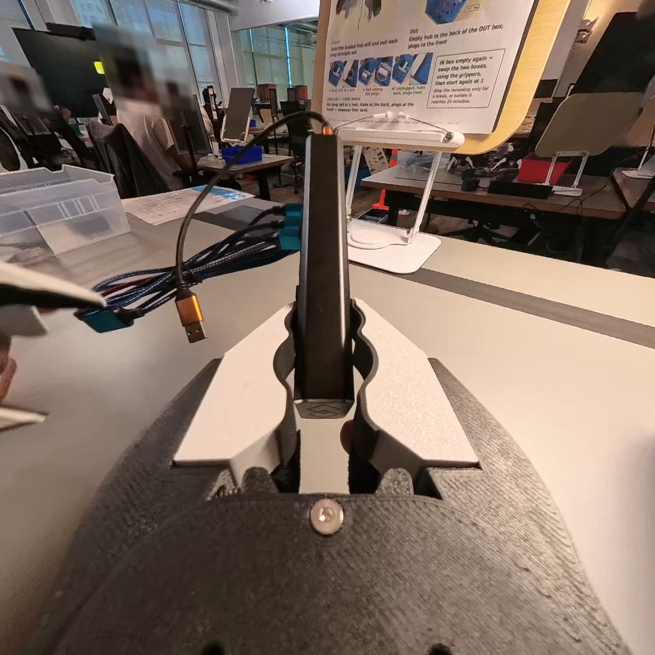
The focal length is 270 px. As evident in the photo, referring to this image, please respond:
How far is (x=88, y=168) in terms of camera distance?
9.214 feet

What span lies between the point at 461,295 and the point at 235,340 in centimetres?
29.1

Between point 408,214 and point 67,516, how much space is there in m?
3.56

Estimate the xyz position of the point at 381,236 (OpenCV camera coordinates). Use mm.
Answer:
(99, -165, 502)

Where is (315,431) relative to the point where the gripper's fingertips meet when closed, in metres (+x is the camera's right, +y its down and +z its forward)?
(-0.008, 0.096, 0.064)

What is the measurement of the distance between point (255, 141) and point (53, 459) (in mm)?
312

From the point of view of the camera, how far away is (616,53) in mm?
1038

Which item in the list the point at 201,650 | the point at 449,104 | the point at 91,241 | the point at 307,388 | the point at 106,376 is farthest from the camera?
the point at 91,241

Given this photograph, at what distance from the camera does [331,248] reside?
135 millimetres

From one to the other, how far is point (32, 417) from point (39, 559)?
4.59 inches

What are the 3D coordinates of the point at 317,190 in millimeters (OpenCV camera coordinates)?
(-6, -76, 152)

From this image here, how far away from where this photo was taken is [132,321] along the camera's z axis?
0.18 m

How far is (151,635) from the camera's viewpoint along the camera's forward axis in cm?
3.8

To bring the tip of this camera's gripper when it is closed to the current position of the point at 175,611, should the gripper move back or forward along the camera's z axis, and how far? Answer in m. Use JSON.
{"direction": "back", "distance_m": 0.114}

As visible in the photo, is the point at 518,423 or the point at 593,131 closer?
the point at 518,423

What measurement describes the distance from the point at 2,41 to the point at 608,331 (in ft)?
25.88

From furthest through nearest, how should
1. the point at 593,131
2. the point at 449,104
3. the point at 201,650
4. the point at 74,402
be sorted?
the point at 593,131, the point at 449,104, the point at 74,402, the point at 201,650

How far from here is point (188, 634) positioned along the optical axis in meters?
0.04

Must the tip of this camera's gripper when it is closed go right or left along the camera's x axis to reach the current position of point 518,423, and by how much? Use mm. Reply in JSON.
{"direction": "right", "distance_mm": 155}

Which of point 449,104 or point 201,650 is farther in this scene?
point 449,104

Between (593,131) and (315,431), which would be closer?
(315,431)

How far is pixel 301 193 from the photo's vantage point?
13.313 ft

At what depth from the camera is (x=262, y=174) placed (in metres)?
2.45

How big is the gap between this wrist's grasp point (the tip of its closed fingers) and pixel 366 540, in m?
0.12

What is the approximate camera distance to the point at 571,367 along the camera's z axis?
10.43 inches

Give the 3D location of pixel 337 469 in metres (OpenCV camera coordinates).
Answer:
(0.007, 0.101, 0.195)

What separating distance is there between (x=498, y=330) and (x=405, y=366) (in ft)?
0.90
